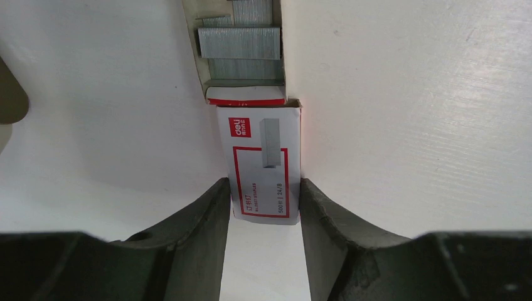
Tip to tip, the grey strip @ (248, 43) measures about 3.4 cm.
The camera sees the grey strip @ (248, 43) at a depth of 11.2 cm.
